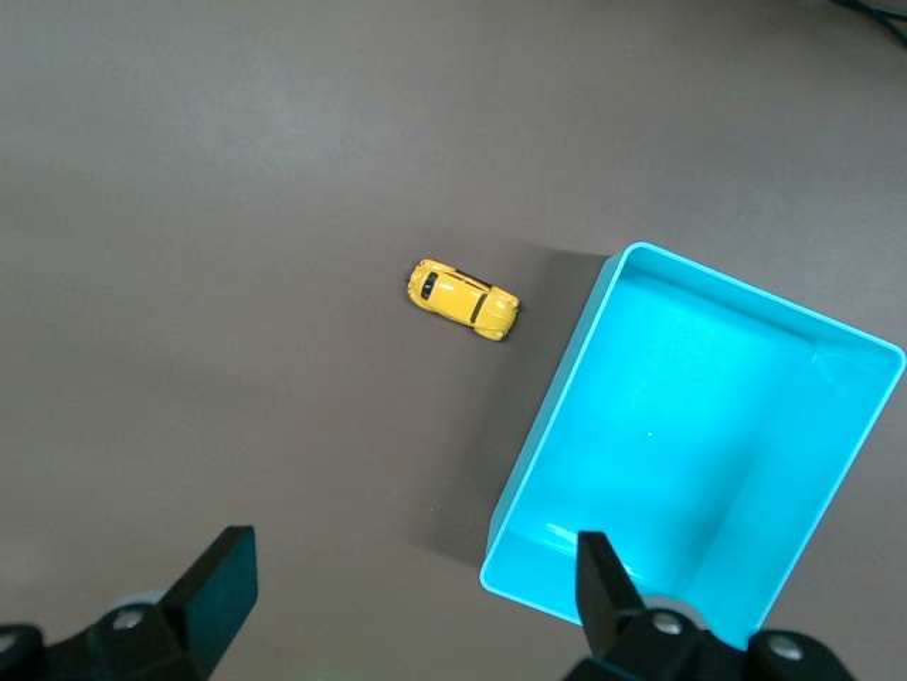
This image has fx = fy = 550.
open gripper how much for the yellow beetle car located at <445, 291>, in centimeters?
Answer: Just about 4.5 centimeters.
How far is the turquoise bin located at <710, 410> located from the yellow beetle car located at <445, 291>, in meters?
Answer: Looks like 0.286 meters.
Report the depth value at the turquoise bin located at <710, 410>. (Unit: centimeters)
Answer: About 53.8 centimeters from the camera.
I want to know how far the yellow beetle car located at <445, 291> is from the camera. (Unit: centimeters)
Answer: 50.7 centimeters.
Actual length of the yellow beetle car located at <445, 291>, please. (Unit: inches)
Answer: 4.2 inches end to end.
